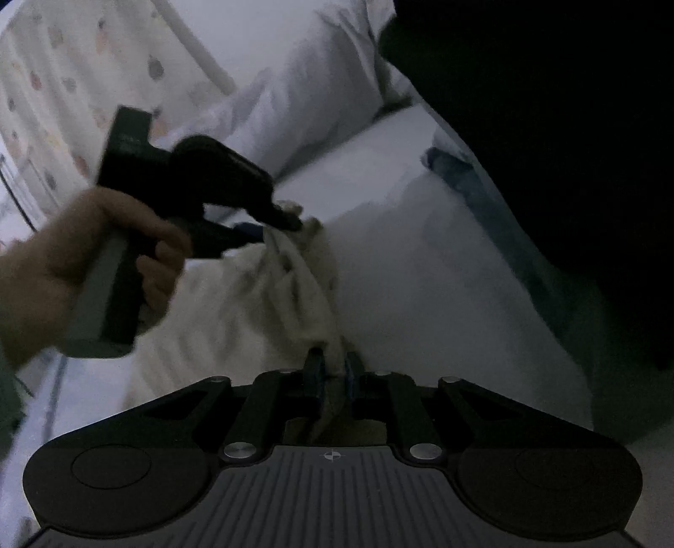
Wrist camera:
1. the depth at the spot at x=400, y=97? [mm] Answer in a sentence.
The range from the camera to the spot at x=400, y=97 is 681 millimeters.
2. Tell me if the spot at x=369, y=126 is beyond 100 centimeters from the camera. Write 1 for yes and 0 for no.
0
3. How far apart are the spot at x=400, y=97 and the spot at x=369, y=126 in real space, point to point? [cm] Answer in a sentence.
A string stretched from the spot at x=400, y=97 to the spot at x=369, y=126 would measure 13.7 centimeters.
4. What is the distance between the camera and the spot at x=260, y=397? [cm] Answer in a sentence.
From the viewpoint of this photo, the spot at x=260, y=397 is 8.0 centimeters away.
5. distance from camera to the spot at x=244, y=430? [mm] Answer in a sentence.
The spot at x=244, y=430 lies at roughly 64 millimeters from the camera.
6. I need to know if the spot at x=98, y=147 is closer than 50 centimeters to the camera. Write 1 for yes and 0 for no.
0
